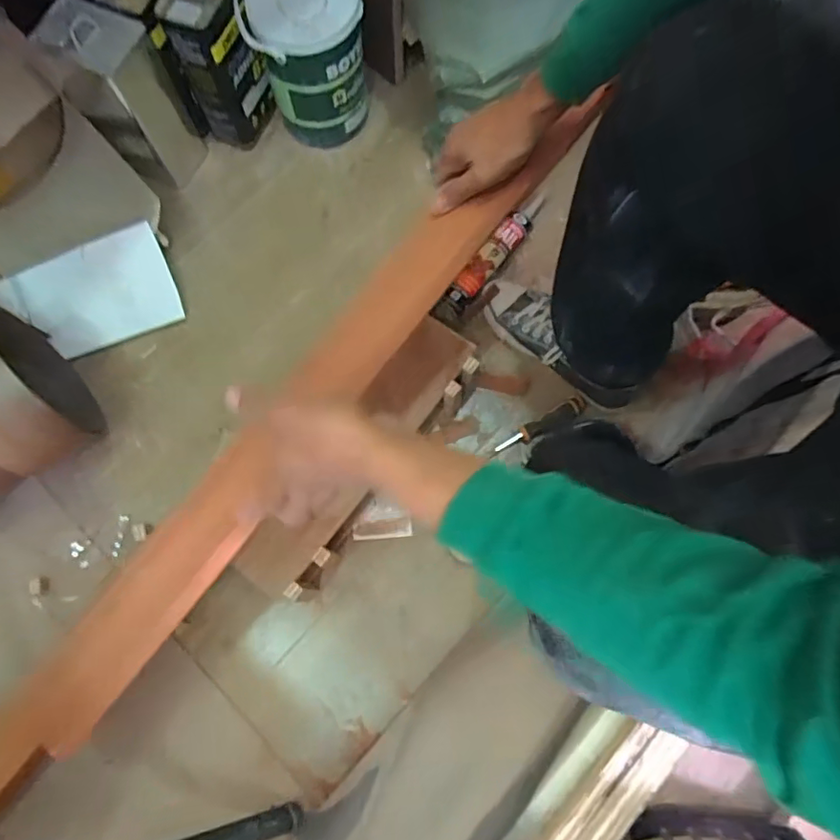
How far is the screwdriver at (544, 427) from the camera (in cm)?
85.5
